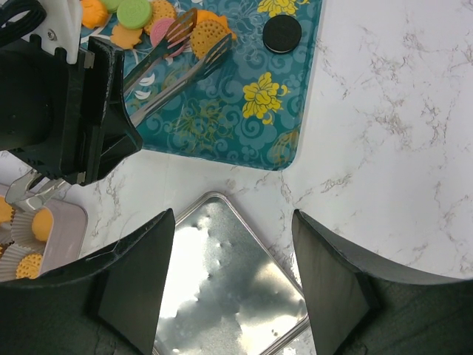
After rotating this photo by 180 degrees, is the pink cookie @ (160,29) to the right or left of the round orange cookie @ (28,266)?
left

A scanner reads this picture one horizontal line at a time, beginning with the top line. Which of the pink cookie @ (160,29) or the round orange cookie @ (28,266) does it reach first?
the pink cookie

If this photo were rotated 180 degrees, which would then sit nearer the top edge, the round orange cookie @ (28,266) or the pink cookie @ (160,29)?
the round orange cookie

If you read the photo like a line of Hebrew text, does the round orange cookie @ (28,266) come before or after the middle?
after

